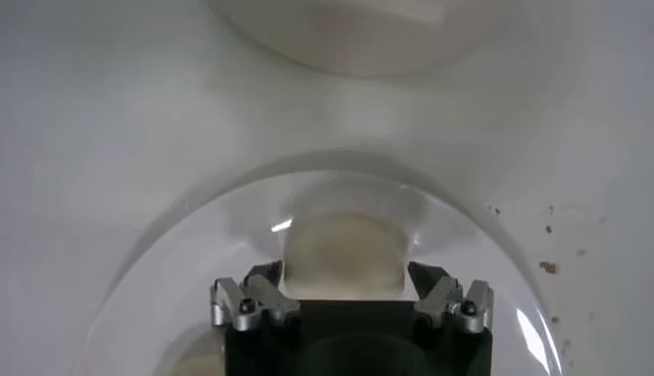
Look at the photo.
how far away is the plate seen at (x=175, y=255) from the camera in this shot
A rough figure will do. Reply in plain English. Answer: The distance from the camera to the plate seen at (x=175, y=255) is 9 in.
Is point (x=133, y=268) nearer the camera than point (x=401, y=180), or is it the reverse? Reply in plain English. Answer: Of point (x=133, y=268) and point (x=401, y=180), the camera is closer to point (x=133, y=268).
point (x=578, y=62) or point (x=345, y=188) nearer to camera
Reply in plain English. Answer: Point (x=578, y=62) and point (x=345, y=188) differ in depth, and the closer of them is point (x=345, y=188).
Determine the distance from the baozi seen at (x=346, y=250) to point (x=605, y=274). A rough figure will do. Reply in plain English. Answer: Straight-line distance, the baozi seen at (x=346, y=250) to point (x=605, y=274): 8 in.
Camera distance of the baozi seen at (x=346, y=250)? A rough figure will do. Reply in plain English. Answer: The depth of the baozi seen at (x=346, y=250) is 9 in.
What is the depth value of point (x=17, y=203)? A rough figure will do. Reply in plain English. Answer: The range from the camera to point (x=17, y=203) is 9 in.
